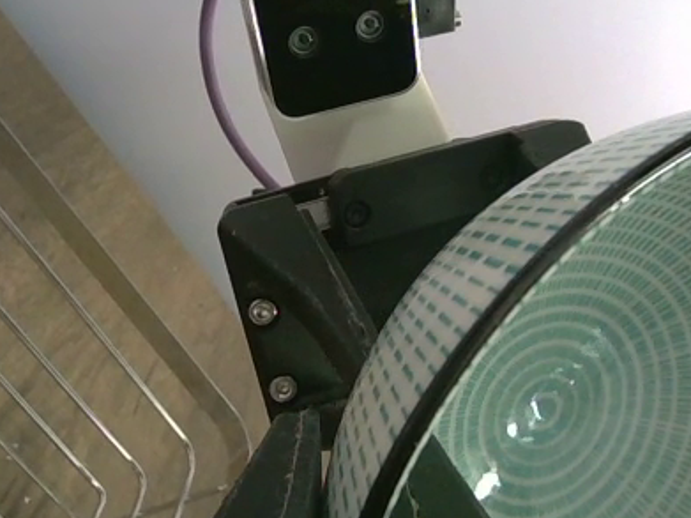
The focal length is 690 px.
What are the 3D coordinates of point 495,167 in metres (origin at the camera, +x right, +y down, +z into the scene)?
(0.041, -0.026, 0.190)

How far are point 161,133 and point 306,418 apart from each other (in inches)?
26.13

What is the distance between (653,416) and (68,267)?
1.512ft

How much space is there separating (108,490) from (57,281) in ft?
0.475

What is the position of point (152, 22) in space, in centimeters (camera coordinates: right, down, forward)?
(-19.0, -23.4, 66.5)

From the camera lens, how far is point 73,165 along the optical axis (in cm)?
58.7

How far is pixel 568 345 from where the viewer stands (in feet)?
0.418

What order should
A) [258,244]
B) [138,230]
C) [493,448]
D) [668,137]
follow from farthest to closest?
[138,230]
[258,244]
[493,448]
[668,137]

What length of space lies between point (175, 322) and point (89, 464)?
19.2 cm

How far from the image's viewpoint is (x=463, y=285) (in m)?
0.074

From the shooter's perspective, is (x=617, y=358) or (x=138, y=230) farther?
(x=138, y=230)

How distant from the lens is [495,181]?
191 millimetres

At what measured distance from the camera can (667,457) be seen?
13.2 centimetres

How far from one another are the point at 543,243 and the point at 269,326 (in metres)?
0.121

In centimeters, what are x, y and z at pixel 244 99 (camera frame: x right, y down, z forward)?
(-10.3, -16.3, 69.6)

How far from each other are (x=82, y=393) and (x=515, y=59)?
49.7 cm

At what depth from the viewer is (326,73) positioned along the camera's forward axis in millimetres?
180

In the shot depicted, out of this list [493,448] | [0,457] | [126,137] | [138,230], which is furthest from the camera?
[126,137]

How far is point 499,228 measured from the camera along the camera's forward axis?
3.16 inches

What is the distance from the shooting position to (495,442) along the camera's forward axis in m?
0.127

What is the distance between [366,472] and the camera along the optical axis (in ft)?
0.233

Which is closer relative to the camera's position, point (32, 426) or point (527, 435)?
point (527, 435)

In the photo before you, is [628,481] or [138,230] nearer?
[628,481]
